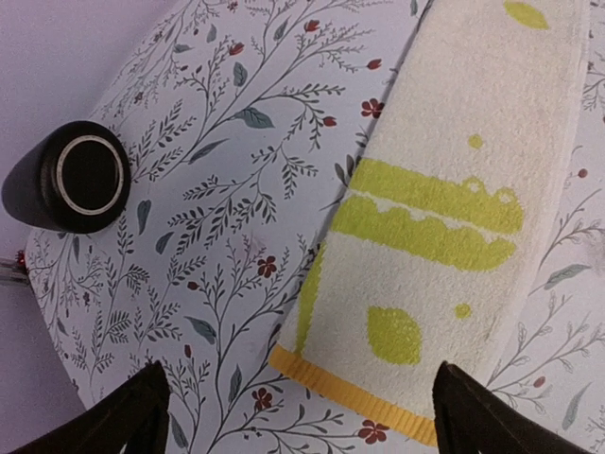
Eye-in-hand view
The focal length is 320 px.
### If the end effector travels 0.06 m straight along where it's pointed, does it stop short of the black cylinder?
yes

### Sideways move to line up with the black cylinder, please. In m, please. Use signs: + is right.
-0.183

### State whether the towel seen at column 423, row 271 appears left or right of the gripper.
right

### What forward distance along the tool axis separates the fingertips from the towel, in m?
0.083

### Hand frame: the black cylinder's up/down offset from the tool axis, in m? Positive means up.
0.024

